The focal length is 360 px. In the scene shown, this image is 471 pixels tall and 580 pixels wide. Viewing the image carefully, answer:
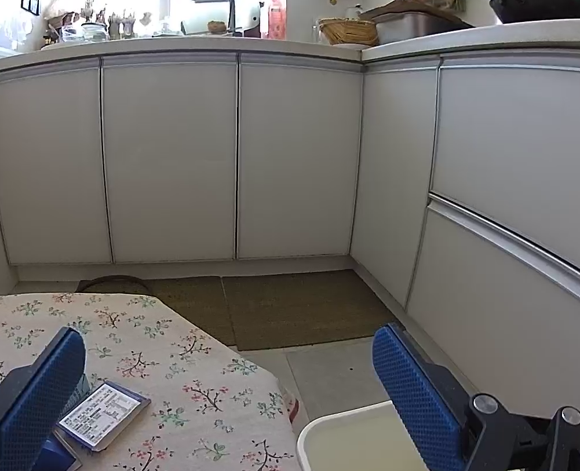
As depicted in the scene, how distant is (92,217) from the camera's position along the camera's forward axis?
96.1 centimetres

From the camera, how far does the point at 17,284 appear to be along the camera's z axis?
0.969 metres

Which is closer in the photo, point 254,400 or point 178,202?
point 254,400

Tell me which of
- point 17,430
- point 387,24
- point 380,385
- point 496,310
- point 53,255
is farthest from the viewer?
point 53,255

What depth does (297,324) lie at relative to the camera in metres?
0.973

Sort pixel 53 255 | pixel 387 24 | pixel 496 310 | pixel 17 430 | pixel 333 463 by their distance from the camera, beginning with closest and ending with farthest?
pixel 17 430 < pixel 333 463 < pixel 496 310 < pixel 387 24 < pixel 53 255

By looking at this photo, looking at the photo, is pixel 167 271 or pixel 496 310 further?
pixel 167 271

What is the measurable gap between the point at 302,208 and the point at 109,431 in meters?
0.923

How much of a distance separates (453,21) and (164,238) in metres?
1.060

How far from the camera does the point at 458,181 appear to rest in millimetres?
695

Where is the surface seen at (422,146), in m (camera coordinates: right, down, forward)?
(0.326, -0.209, 0.806)

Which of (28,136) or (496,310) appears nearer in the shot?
(496,310)

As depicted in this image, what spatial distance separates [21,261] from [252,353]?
824 mm

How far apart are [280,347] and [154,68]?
827mm

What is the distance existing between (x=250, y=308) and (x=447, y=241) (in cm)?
58.1

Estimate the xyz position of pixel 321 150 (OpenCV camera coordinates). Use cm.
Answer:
(10.3, -25.9, 108.6)

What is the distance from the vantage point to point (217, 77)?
0.926 meters

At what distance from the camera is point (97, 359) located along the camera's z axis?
0.396 m

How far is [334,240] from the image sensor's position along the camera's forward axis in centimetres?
121.2

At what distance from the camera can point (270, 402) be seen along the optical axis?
15.02 inches

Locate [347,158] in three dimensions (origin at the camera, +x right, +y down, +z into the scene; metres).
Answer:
(0.187, -0.243, 1.116)

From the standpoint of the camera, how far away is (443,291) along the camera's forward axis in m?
0.753

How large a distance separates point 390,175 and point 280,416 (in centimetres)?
75.8
